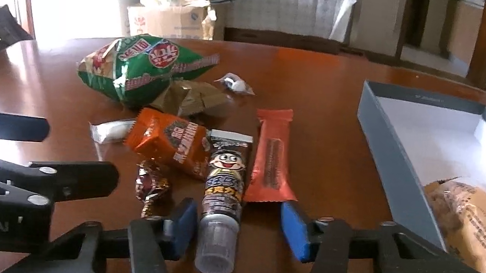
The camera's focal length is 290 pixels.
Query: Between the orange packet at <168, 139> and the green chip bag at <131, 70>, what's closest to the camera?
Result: The orange packet.
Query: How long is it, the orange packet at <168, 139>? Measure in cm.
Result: 6.3 cm.
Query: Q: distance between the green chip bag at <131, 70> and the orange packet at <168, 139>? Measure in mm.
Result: 90 mm.
